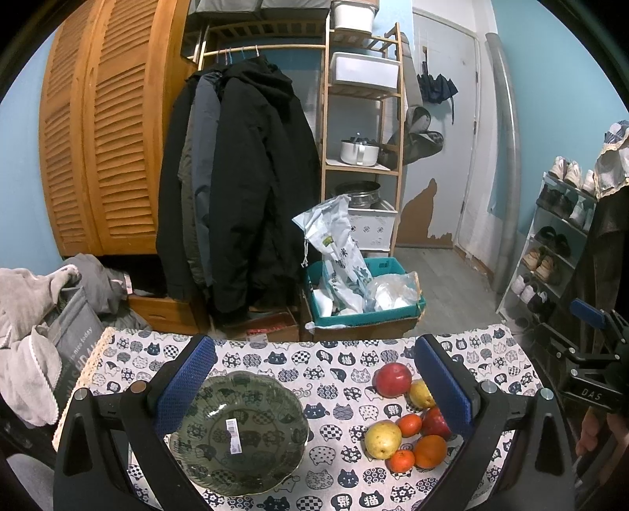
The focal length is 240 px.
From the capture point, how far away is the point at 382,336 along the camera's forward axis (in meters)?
0.717

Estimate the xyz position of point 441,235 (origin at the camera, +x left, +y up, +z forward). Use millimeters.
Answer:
(-1103, 254, 1847)

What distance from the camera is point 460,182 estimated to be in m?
1.602

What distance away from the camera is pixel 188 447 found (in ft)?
0.931

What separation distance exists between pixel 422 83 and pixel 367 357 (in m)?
1.626

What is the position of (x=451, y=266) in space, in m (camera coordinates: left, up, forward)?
(-1.059, -0.007, 1.634)

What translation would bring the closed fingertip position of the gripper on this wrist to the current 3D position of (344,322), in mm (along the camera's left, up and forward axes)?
(-90, -126, 527)

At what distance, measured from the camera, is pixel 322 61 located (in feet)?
2.289

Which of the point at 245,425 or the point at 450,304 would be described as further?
the point at 450,304

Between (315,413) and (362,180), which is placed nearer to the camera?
(315,413)

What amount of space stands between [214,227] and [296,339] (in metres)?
0.502

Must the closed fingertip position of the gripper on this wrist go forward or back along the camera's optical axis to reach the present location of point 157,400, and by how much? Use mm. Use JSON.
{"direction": "back", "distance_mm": 69}

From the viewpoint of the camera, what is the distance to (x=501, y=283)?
1.286 metres

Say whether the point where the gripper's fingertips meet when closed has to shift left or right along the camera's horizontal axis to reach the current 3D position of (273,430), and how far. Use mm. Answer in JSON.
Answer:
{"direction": "left", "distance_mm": 71}

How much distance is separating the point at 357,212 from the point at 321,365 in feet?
1.857

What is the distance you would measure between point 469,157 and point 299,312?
1769 millimetres

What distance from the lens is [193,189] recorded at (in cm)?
56.1

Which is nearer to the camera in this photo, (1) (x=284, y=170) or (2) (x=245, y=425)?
(2) (x=245, y=425)

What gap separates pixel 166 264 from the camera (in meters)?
0.659

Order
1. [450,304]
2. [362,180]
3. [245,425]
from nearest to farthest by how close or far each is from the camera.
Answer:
[245,425], [362,180], [450,304]

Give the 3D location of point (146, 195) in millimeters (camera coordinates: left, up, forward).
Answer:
(539, 225, 623)

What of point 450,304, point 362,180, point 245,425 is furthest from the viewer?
point 450,304

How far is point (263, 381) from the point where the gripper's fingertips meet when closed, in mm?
347

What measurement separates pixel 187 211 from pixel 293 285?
16.21 inches

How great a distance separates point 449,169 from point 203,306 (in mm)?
1876

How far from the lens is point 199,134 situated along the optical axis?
52.7 centimetres

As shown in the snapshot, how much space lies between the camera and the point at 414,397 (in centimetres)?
38.2
